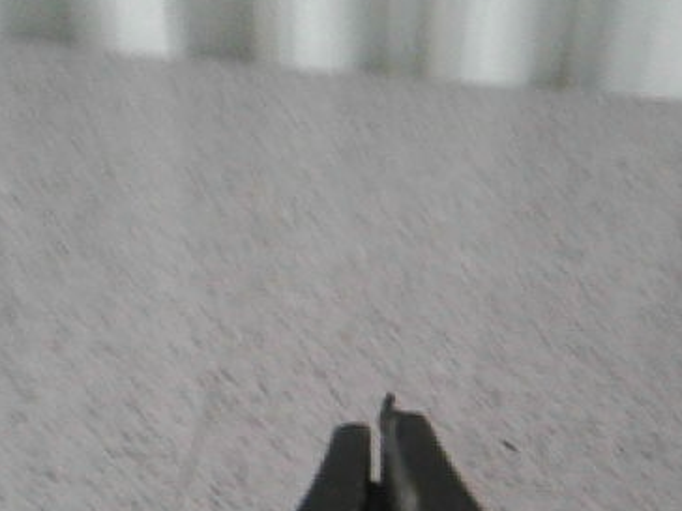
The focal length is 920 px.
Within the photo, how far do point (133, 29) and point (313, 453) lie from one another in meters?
0.426

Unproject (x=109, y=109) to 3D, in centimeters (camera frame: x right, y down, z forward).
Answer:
(-15.1, -9.6, 60.8)

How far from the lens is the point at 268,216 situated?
1.658ft

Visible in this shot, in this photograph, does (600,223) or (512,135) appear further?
(512,135)

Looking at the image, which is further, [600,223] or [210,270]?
[600,223]

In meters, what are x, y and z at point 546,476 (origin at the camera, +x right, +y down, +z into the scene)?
(0.079, 0.085, 0.356)

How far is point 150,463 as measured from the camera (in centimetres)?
35.5

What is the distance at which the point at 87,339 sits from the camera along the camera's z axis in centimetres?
41.5

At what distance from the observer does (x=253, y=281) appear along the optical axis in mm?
455

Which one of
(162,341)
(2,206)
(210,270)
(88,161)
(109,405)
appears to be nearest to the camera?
(109,405)

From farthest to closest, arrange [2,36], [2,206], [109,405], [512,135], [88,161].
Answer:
1. [2,36]
2. [512,135]
3. [88,161]
4. [2,206]
5. [109,405]

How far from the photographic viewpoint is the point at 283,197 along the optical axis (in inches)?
20.59

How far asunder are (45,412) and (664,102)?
1.558ft

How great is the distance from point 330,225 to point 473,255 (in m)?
0.079

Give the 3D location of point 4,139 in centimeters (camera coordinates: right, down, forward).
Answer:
(-20.5, -7.1, 56.9)

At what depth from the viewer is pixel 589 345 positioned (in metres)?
0.422

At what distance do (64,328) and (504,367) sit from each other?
0.649ft

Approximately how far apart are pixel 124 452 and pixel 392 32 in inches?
16.45

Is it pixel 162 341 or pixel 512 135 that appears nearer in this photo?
pixel 162 341

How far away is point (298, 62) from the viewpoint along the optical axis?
68.8cm

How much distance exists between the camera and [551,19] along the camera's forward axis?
0.659m

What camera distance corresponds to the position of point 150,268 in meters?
0.461

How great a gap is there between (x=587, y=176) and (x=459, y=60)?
169mm
